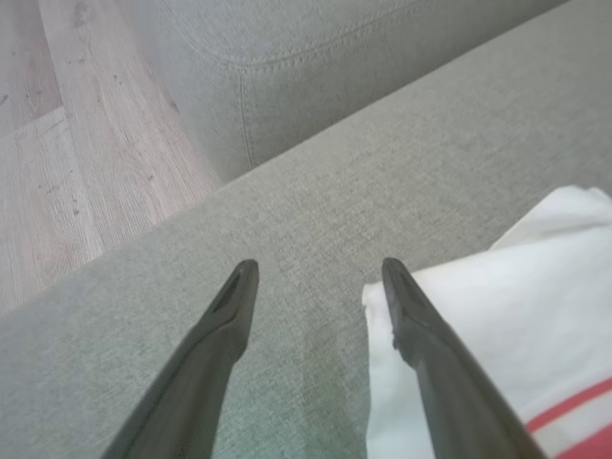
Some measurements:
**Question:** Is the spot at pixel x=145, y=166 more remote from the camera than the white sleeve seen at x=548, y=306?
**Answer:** Yep.

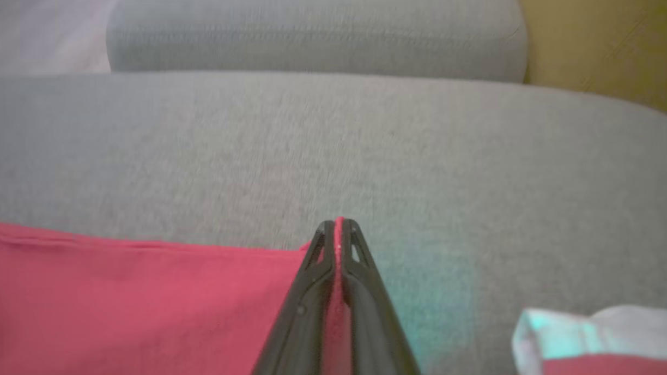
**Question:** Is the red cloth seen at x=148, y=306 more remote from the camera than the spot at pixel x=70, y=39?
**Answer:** Nope.

